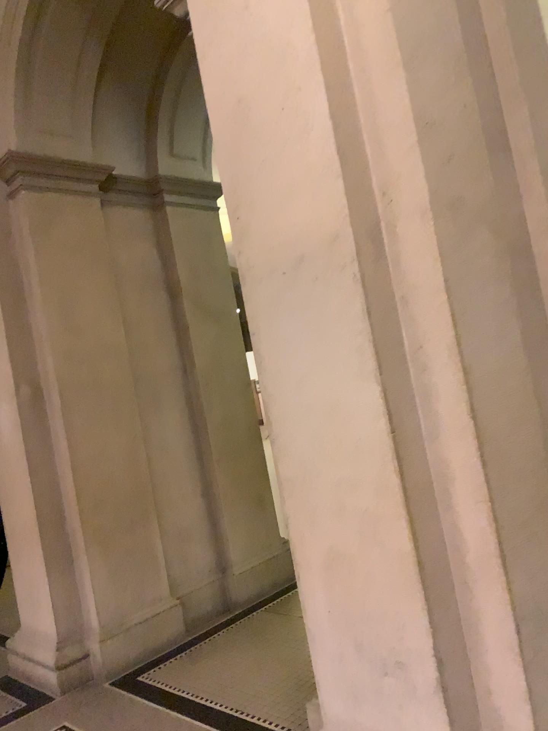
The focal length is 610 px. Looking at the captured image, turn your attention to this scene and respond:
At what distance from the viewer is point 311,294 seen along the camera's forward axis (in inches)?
80.3

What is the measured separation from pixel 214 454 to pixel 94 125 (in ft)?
8.08

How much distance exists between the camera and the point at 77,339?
12.6 feet

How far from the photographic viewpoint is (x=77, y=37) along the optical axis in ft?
12.5

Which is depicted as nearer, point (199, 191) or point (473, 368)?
point (473, 368)

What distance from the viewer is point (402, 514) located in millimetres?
1884

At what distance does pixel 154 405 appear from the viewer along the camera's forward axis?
14.1ft

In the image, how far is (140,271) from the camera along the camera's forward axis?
14.6 feet

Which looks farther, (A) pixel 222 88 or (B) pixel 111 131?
(B) pixel 111 131

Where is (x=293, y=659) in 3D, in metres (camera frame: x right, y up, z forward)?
(0.12, -1.69, 3.41)

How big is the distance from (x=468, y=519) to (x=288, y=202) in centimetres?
119

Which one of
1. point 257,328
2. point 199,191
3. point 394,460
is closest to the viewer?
point 394,460

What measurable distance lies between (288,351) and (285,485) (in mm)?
498

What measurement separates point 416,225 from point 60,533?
293 centimetres

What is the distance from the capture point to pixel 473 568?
6.36 feet

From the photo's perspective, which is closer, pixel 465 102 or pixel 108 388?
pixel 465 102

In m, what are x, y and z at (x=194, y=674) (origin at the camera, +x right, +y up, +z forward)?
(-0.45, -1.80, 3.47)

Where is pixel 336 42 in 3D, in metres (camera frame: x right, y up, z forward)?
(0.21, 1.05, 2.03)

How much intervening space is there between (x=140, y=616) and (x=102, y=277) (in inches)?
87.1

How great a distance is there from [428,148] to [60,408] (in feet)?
8.90

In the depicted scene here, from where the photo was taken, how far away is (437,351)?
1919 millimetres

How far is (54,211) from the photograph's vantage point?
12.8ft

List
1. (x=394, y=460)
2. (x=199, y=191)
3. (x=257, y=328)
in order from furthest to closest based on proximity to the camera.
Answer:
1. (x=199, y=191)
2. (x=257, y=328)
3. (x=394, y=460)
